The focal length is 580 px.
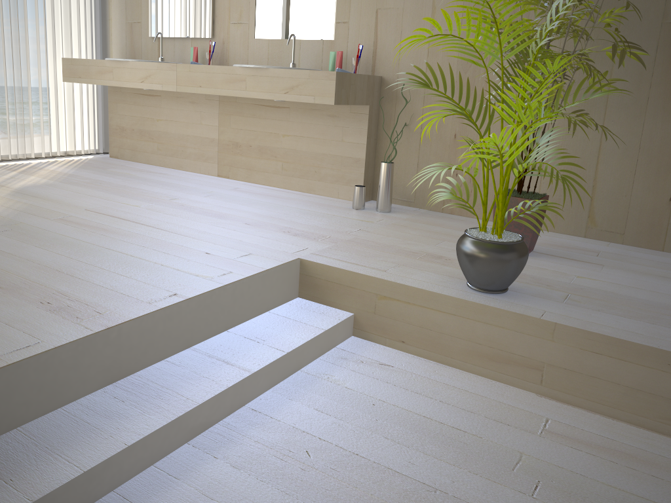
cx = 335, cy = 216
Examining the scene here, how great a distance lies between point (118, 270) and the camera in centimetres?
209

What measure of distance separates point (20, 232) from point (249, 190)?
1537 millimetres

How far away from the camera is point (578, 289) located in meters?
2.22

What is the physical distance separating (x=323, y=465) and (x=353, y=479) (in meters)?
0.09

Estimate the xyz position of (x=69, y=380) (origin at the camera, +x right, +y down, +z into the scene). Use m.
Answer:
(-0.70, 0.43, 1.54)

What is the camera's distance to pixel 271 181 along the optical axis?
3.95 m

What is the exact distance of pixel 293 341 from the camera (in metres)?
2.01

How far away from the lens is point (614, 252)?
281 centimetres

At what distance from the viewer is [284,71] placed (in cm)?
328

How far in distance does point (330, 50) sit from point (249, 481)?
9.37ft

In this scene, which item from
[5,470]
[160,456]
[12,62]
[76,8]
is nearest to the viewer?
[5,470]

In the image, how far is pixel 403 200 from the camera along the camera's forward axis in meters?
3.60

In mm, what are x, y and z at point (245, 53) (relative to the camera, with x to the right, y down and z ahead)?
(-632, -1147, 4071)

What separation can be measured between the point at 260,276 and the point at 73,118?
123 inches

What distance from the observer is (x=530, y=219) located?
2081 mm

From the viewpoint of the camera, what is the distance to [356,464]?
4.99 feet

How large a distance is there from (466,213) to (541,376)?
5.15 feet

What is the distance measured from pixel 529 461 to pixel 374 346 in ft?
2.52

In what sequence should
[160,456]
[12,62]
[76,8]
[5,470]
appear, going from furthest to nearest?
[76,8] > [12,62] > [160,456] > [5,470]

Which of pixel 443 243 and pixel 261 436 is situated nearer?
pixel 261 436

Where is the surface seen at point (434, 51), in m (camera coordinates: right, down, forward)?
(0.57, -0.95, 3.34)

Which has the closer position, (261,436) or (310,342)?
(261,436)

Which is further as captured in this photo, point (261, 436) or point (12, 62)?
point (12, 62)
